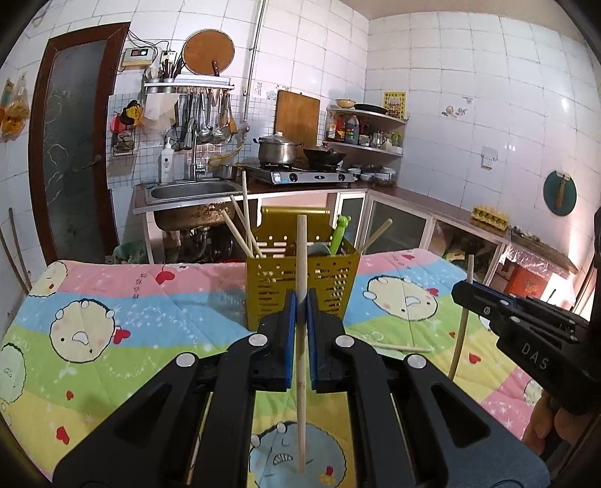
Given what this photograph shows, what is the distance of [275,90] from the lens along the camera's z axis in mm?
1490

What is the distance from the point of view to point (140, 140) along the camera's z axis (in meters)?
1.071

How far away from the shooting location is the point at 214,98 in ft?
4.034

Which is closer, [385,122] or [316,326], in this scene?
[316,326]

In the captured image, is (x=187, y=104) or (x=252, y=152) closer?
(x=187, y=104)

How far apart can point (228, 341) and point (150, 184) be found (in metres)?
1.269

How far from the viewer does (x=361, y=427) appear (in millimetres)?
42

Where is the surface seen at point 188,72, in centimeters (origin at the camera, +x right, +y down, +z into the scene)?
(-70.6, -105.4, 106.1)

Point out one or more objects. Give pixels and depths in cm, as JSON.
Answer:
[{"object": "cartoon blanket", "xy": [113, 327], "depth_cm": 24.9}, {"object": "upright chopstick", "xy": [301, 259], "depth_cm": 13.5}, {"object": "yellow utensil holder", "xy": [322, 281], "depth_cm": 30.9}]

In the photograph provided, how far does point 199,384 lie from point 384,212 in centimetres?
168.9

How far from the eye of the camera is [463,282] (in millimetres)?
145

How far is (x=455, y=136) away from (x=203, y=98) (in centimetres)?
192.7

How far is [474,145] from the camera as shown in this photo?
1.371m

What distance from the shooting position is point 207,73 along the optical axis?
3.716 feet

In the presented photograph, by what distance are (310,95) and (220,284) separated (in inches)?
72.88

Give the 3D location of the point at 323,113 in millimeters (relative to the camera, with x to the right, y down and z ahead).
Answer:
(207, -1119, 1859)

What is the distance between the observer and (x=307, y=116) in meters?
1.739

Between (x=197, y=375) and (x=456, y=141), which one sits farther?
(x=456, y=141)
